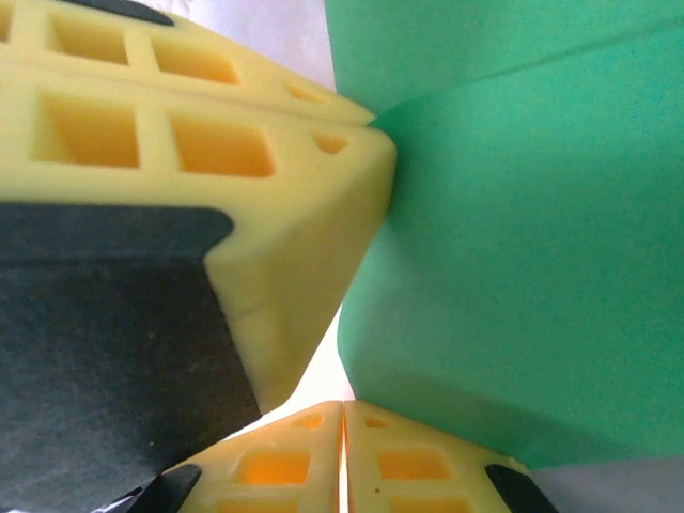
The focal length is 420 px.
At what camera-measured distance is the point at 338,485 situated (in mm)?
63

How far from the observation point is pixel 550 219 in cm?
4.9

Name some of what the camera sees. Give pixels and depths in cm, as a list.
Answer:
- sheet (533, 267): 5.3 cm

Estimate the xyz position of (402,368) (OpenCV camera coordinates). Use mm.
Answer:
(12, 21, 81)

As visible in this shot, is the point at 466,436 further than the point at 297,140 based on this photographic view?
Yes

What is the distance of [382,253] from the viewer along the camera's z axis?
7.6 cm

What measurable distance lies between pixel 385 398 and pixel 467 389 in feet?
0.079

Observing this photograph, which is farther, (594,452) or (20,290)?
(594,452)

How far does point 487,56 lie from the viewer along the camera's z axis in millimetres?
50

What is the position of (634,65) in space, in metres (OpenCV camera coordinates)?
(0.028, -0.019, 0.040)

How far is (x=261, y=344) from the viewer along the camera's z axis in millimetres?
48

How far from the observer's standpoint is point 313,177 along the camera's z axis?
0.145ft

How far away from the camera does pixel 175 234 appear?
3.4 centimetres

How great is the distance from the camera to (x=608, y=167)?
1.72 inches

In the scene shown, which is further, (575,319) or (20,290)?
(575,319)

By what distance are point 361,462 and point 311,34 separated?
0.073 metres
